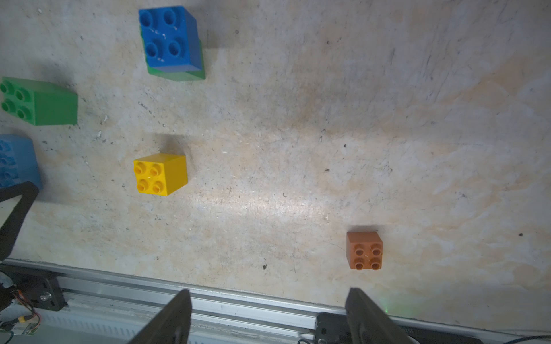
### Were both items moved onto the same ray from the camera without changing their distances, which would be the occluder, the dark blue brick @ (169, 25) or the green brick @ (43, 104)?
the dark blue brick

### Which way should the green brick @ (43, 104) slide to get farther from the centre of the photo, left or right?
left

### If you subtract the horizontal image position of the green brick @ (43, 104) from that of the dark blue brick @ (169, 25), measured from the left edge, is the result positive?
yes

### Suppose the dark blue brick @ (169, 25) and the green brick @ (43, 104) traded spots. Would the dark blue brick @ (169, 25) then be nearer the camera than the green brick @ (43, 104)?
no

### If the dark blue brick @ (169, 25) tows the orange-brown brick @ (364, 242) behind it, which way is the pair heading in the image, left or right?
left

